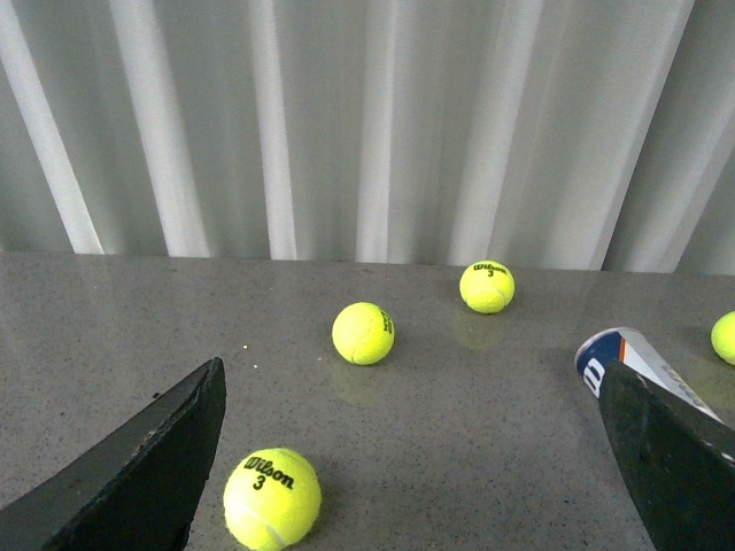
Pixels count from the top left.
jaw tip to the can @ (624, 344) distance	39.6 cm
